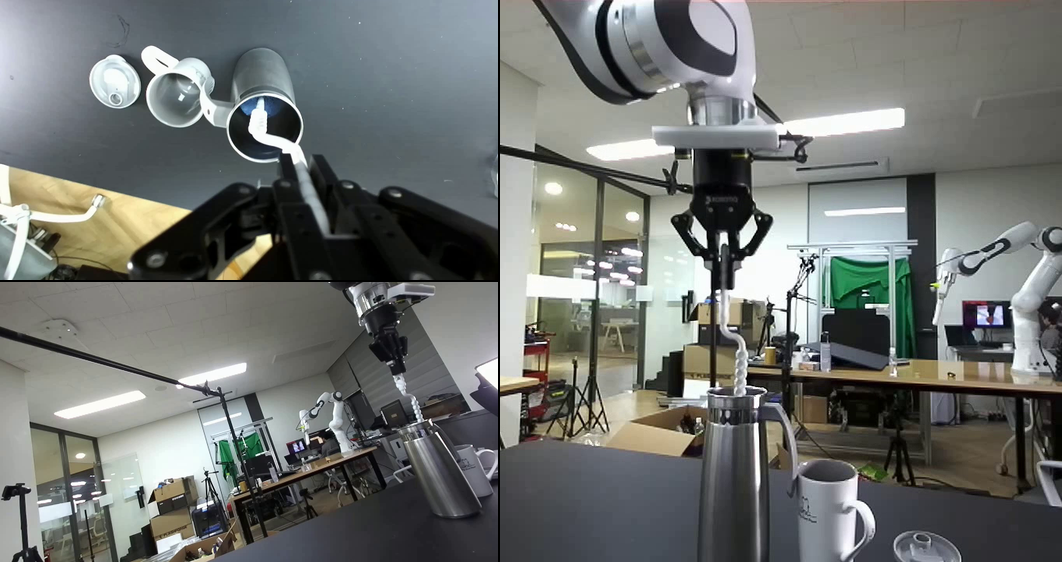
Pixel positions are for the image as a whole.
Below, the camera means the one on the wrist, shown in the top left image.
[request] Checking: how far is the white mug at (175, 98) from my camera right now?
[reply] 0.468 meters
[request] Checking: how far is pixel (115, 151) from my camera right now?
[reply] 0.592 meters
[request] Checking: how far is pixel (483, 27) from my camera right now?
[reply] 0.480 meters
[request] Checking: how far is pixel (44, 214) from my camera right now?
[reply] 1.280 meters
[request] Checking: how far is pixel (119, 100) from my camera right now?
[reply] 0.525 meters
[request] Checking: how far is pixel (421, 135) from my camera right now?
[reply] 0.575 meters
